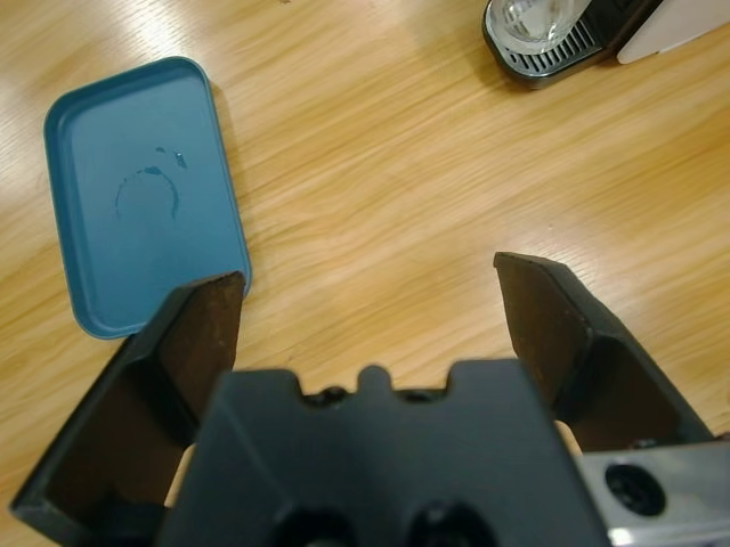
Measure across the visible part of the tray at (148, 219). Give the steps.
Real size: about 16.9 cm
Edge pixels: (55, 217), (229, 178)
Apparent size = sqrt((229 - 55)^2 + (217 - 178)^2) = 178 px
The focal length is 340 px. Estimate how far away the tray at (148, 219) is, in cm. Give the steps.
Depth = focal length * real size / apparent size = 340 * 16.9 / 178 = 32.3 cm
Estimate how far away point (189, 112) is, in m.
0.313
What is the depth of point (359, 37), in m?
0.303
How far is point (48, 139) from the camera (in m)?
0.312
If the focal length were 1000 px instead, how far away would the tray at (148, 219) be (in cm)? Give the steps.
Depth = focal length * real size / apparent size = 1000 * 16.9 / 178 = 94.9 cm
